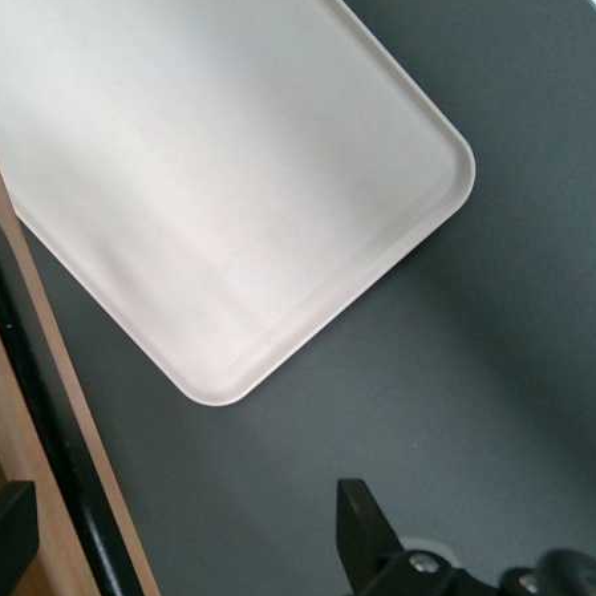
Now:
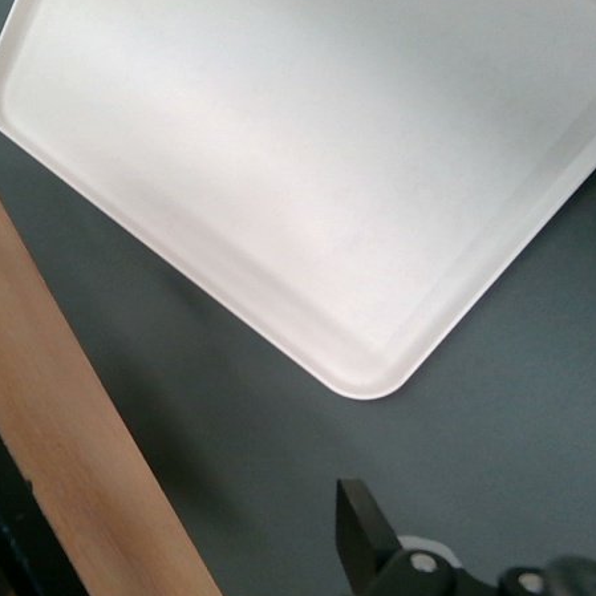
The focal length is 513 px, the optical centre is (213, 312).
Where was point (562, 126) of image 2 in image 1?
[394, 213]
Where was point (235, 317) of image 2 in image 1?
[107, 316]
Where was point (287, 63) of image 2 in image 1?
[195, 100]
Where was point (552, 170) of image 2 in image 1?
[383, 245]
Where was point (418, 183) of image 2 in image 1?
[284, 232]
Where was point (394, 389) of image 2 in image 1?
[235, 400]
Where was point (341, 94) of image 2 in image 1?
[236, 141]
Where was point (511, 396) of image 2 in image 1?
[325, 417]
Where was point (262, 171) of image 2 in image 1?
[156, 190]
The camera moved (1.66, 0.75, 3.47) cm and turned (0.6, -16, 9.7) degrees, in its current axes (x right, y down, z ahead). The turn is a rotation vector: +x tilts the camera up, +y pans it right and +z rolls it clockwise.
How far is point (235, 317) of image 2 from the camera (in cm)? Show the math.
In image 1: (107, 316)
Lens distortion: small
Corrected for the turn = (107, 316) rotated by (-0.6, 16, -9.7) degrees = (254, 327)
Parallax in x = 254 - 235 = 19 px
Pixels from centre = 254 - 213 = 41 px
Depth = (focal length · move right - pixels from centre · move ahead) / parallax = (513 · 1.66 - 41 · 3.47) / 19 = (851.58 - 142.27) / 19 = 709.31 / 19 = 37.3 cm
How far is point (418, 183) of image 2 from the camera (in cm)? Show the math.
In image 1: (284, 232)
Lens distortion: small
Corrected for the turn = (284, 232) rotated by (-0.6, 16, -9.7) degrees = (423, 207)
Parallax in y = 207 - 183 = 24 px
Pixels from centre = 207 - 312 = -105 px
Depth = (focal length · move down - pixels from centre · move ahead) / parallax = (513 · 0.75 - (-105) · 3.47) / 24 = (384.75 - (-364.35)) / 24 = 749.1 / 24 = 31.2 cm
